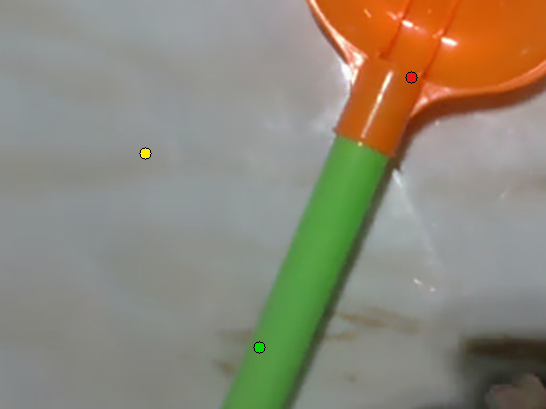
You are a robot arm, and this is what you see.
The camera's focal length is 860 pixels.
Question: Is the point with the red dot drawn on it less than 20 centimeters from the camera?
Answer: No.

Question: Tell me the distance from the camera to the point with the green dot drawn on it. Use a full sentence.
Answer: The distance from the camera to the point with the green dot drawn on it comes out to 29.0 centimeters.

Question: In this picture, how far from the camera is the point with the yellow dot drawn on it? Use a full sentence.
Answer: The camera depth at the point with the yellow dot drawn on it is 32.3 centimeters.

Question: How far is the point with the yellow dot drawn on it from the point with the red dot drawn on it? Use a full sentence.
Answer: Between the point with the yellow dot drawn on it and the point with the red dot drawn on it, the distance is 10.4 centimeters.

